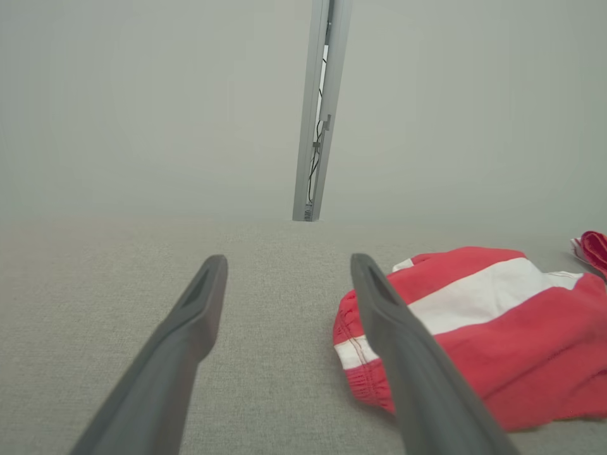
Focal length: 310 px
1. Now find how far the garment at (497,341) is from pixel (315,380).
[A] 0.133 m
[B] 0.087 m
A
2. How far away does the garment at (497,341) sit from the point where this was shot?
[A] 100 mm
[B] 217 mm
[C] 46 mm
B
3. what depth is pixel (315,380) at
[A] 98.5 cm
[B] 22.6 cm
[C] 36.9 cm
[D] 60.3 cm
B
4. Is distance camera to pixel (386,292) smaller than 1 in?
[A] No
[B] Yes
A
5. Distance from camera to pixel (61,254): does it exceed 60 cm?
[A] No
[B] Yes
A
